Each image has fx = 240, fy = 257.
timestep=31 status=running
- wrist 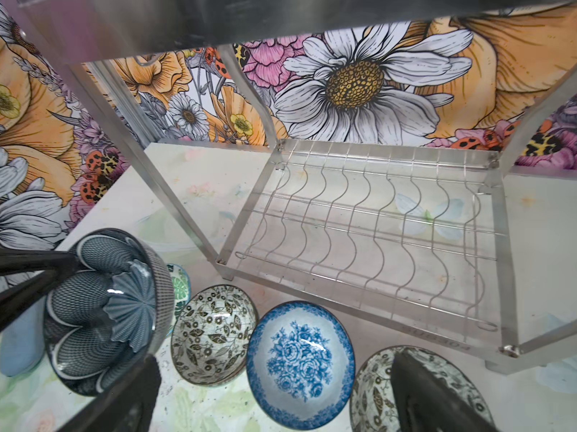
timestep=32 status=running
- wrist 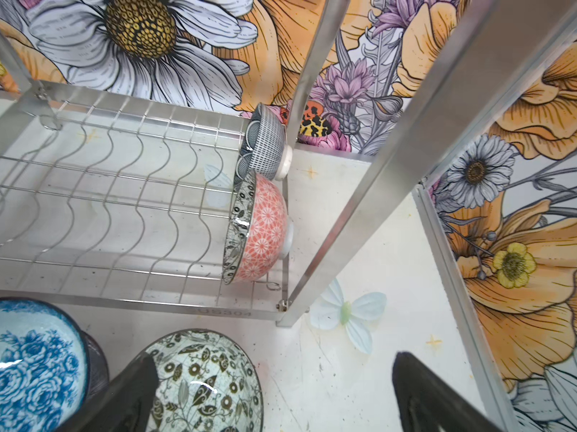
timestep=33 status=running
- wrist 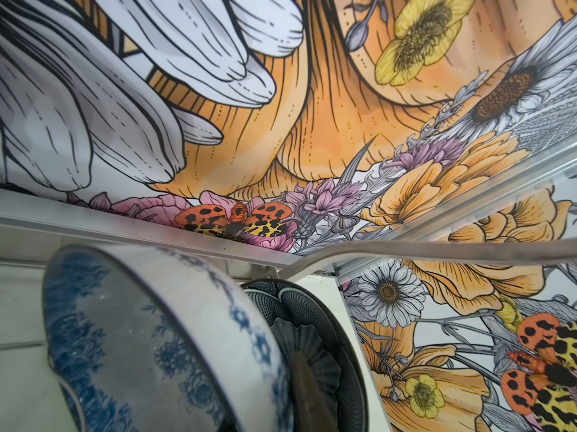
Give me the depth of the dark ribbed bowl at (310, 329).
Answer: 16.7 centimetres
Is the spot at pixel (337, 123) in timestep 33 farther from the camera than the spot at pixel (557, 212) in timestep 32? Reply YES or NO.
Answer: NO
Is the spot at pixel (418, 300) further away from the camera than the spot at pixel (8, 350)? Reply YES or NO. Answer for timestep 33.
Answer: YES
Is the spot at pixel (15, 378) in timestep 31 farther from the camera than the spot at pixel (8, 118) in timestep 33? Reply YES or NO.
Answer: YES
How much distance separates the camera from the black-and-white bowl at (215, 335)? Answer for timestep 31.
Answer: 34.2 centimetres
